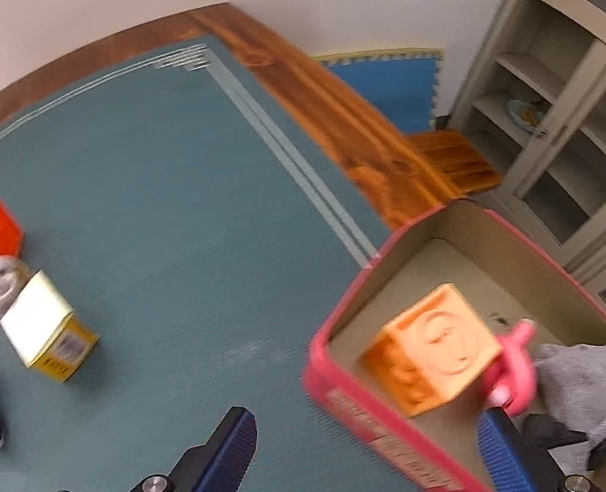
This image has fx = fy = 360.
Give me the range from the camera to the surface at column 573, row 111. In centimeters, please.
91.5 cm, roughly.
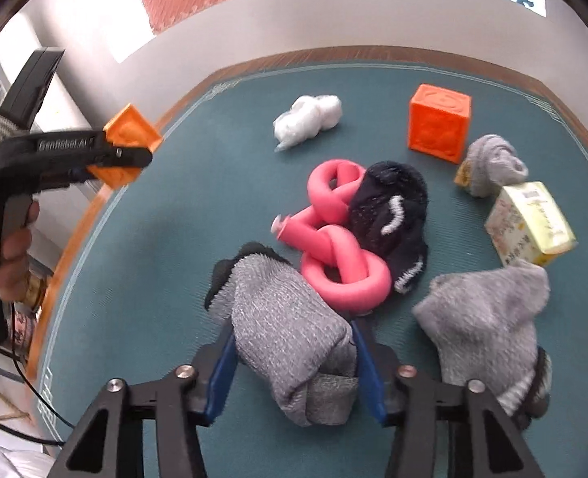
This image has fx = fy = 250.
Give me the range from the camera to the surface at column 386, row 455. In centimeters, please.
8.9 cm, roughly.
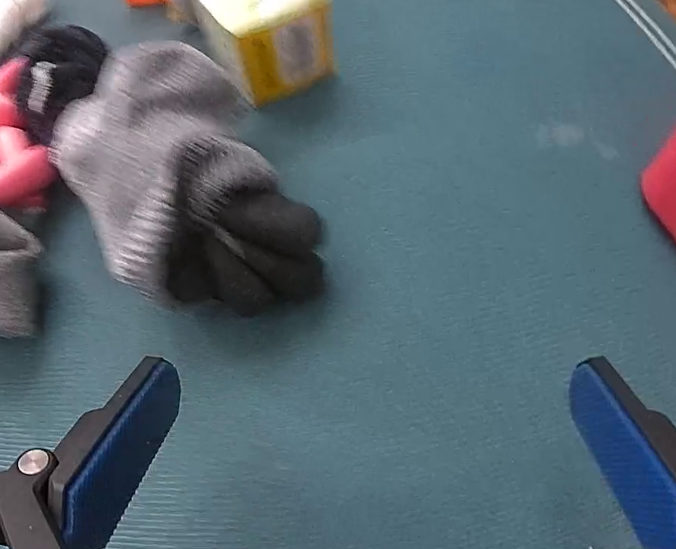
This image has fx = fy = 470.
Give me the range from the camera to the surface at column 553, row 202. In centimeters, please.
16.9 cm, roughly.
